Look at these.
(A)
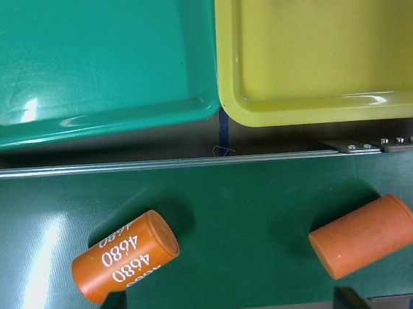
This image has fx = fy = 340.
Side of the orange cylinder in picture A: left.
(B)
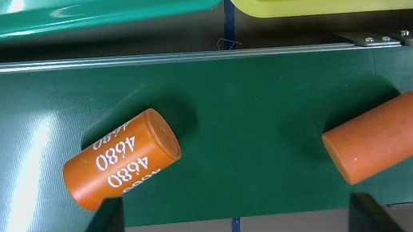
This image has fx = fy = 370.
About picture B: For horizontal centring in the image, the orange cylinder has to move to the right.
